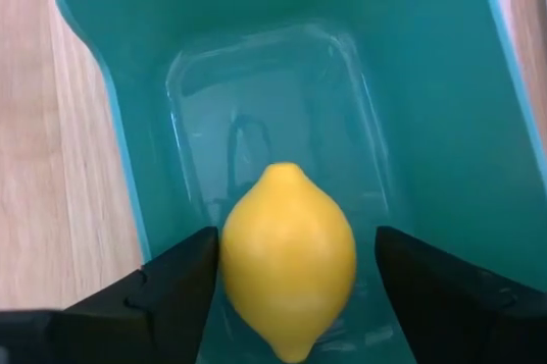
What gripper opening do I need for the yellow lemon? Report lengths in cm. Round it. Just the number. 4
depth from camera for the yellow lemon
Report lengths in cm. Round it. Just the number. 9
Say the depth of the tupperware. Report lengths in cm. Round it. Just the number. 11
